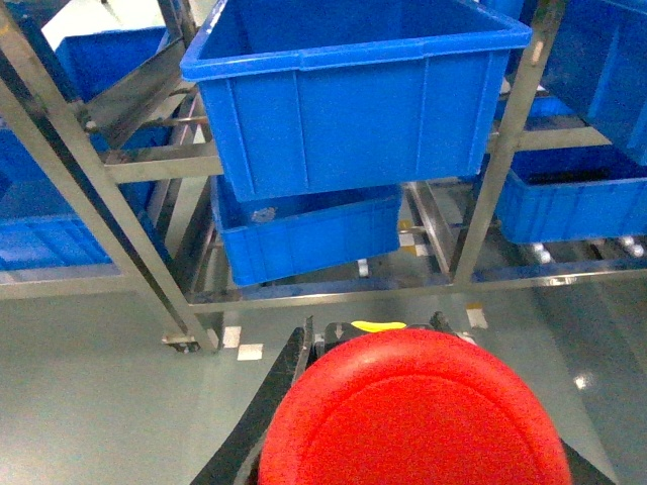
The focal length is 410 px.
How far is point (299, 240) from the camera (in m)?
0.920
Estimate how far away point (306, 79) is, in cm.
40.7
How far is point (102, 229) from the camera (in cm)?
76.4
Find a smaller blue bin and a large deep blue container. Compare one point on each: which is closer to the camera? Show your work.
Smaller blue bin: pixel (286, 236), depth ≈ 90.6 cm
Large deep blue container: pixel (331, 95), depth ≈ 42.2 cm
Compare the depths: 42.2 < 90.6
Closer: large deep blue container
